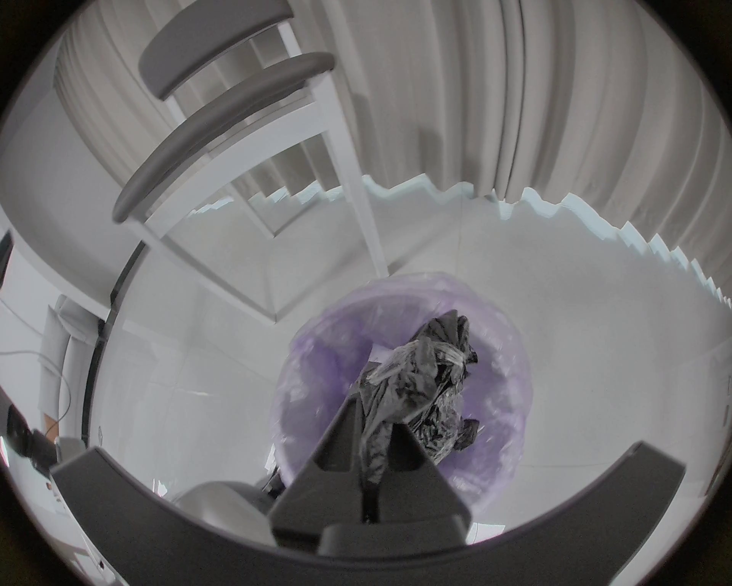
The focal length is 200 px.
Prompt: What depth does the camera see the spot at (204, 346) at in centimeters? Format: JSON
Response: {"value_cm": 55.1}

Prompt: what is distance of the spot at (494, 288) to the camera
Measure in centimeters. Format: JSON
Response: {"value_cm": 40.4}

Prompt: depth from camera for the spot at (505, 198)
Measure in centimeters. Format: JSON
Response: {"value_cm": 46.6}

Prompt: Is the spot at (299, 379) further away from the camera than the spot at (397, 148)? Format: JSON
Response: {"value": false}

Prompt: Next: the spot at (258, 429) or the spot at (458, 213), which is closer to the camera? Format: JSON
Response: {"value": "spot at (258, 429)"}

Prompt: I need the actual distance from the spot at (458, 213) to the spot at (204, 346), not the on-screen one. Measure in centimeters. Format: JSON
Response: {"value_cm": 93.5}

